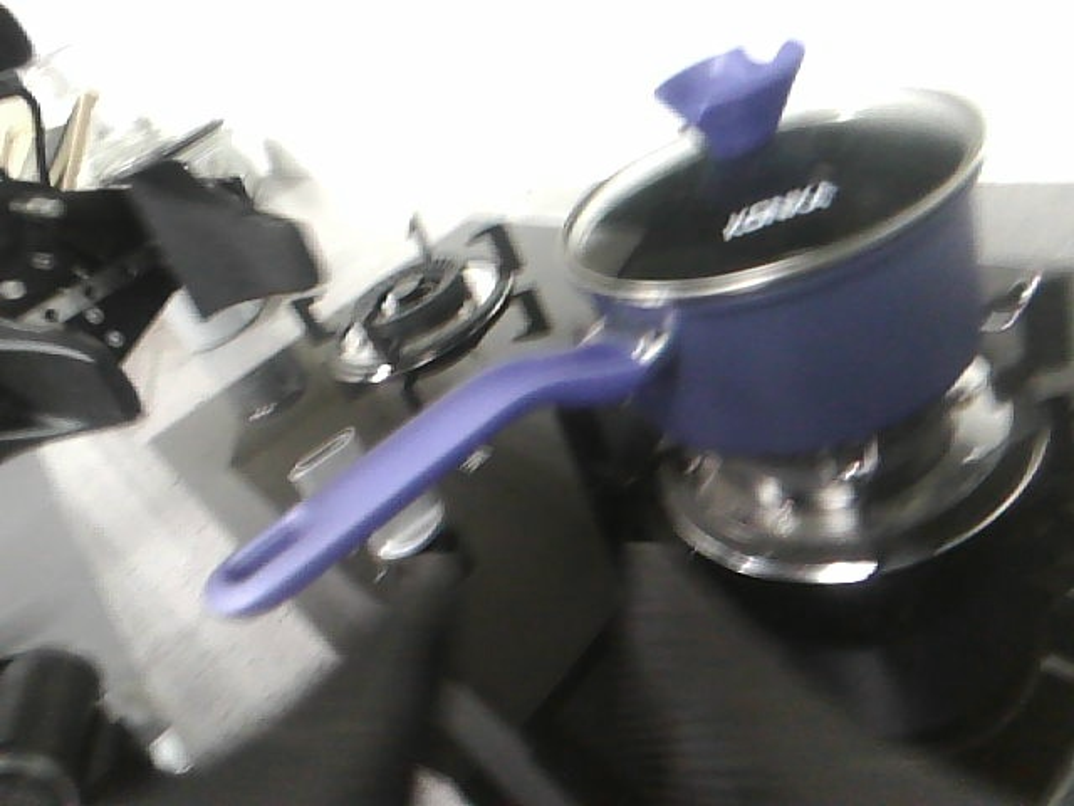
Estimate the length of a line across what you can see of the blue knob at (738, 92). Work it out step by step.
Actual span ≈ 3.7 cm
Endpoints: (723, 54), (759, 146)
Span in the image = √((759 - 723)² + (146 - 54)²) = 99 px
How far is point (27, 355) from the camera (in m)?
0.210
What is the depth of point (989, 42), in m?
0.512
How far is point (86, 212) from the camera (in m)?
0.285
